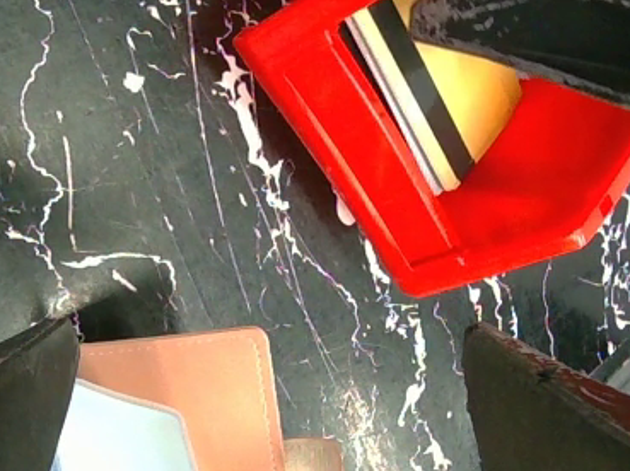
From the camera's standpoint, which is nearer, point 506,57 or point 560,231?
point 506,57

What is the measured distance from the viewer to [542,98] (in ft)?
0.900

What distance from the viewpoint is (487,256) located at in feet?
0.782

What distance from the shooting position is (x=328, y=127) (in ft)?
0.708

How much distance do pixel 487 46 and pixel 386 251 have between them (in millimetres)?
77

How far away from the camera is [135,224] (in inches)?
8.58

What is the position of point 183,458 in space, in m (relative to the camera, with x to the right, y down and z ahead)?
(-0.032, 0.055, 0.160)

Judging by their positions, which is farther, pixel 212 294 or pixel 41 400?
pixel 212 294

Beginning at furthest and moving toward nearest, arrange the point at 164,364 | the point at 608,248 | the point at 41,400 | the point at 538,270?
the point at 608,248 → the point at 538,270 → the point at 164,364 → the point at 41,400

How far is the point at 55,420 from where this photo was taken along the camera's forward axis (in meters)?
0.133

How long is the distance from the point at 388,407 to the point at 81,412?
0.155 m

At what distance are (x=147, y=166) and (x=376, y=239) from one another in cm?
8.3

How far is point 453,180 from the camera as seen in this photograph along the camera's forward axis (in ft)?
0.865

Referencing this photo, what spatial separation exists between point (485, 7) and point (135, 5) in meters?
0.107

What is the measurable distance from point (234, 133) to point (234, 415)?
9.7cm

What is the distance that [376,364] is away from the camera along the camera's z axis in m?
0.294

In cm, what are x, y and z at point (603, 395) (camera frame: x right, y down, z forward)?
(4.3, 2.4, 10.1)

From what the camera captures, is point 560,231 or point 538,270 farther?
point 538,270

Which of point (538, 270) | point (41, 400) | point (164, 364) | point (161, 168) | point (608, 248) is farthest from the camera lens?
point (608, 248)

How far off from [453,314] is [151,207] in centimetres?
16.3

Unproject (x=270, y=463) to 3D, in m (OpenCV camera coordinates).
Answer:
(-0.014, 0.072, 0.208)

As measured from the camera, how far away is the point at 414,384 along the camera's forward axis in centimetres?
31.1

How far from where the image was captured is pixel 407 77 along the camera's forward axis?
24.0 cm
